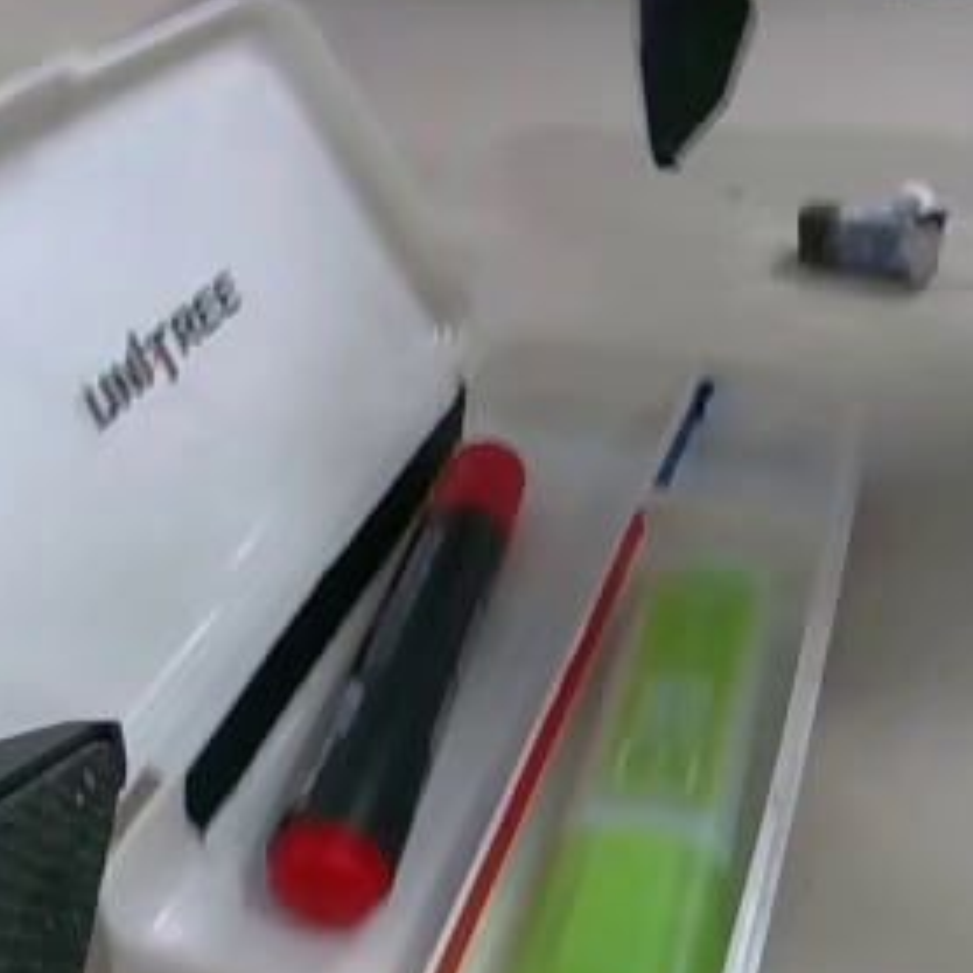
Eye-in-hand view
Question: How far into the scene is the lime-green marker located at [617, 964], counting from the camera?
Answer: Depth: 7.7 inches.

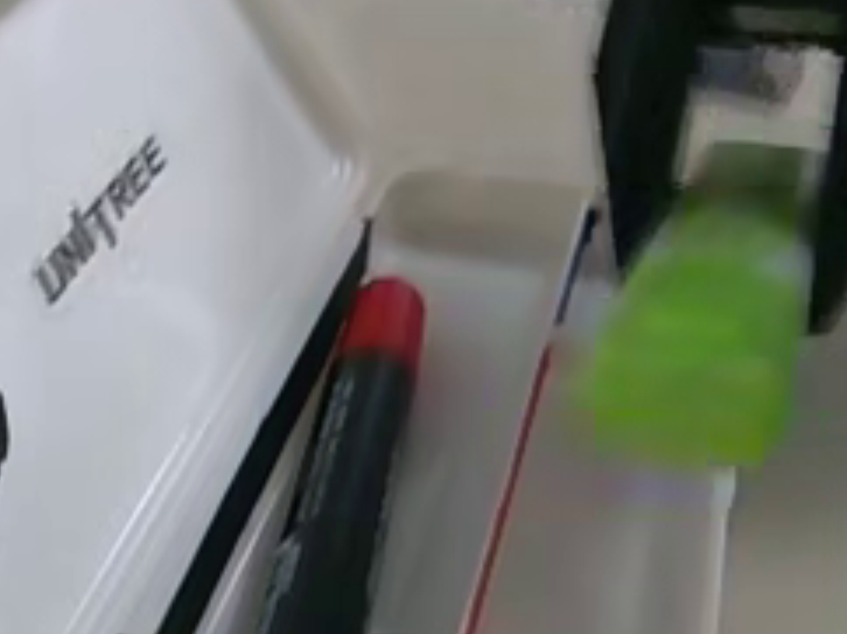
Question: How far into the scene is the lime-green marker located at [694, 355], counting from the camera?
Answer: Depth: 8.1 inches.

